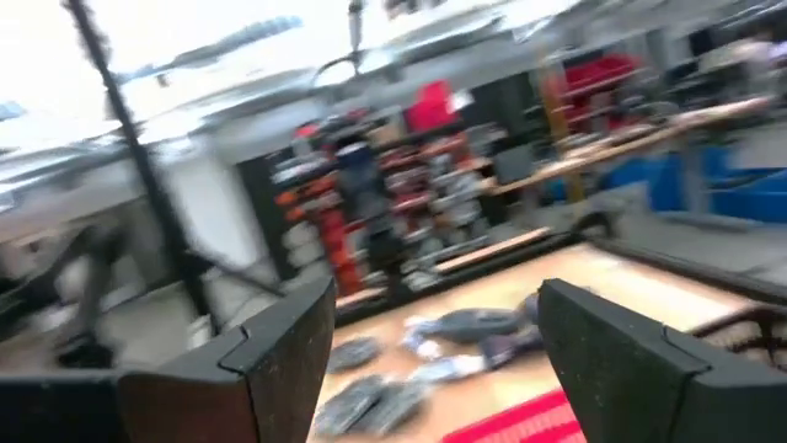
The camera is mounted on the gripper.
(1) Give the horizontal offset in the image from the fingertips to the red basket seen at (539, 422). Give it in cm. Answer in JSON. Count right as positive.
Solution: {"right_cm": 9.9}
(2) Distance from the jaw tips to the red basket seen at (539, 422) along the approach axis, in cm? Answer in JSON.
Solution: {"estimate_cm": 13.2}
